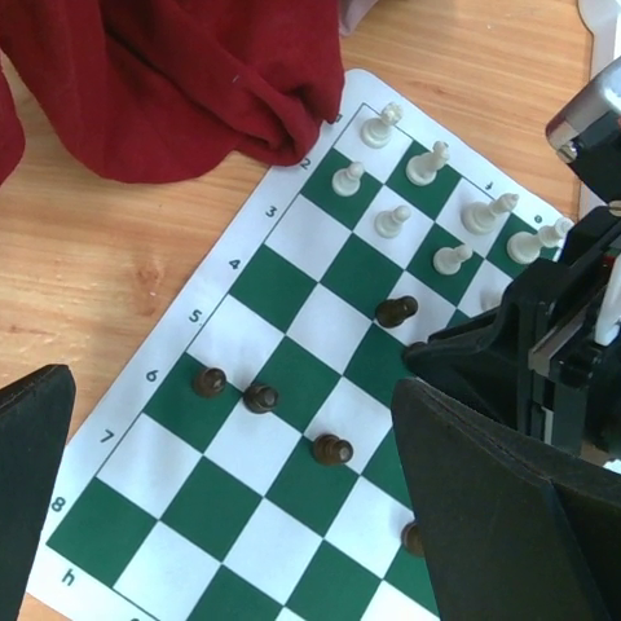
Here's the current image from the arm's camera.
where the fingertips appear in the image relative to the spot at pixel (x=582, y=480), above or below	above
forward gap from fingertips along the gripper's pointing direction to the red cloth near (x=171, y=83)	20 centimetres
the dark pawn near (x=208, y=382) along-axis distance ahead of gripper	6 centimetres
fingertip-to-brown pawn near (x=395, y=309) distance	17 centimetres
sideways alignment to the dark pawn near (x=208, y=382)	1 centimetre left
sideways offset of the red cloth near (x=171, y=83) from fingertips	4 centimetres left
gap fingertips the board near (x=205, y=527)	15 centimetres
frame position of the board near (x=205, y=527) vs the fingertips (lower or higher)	lower
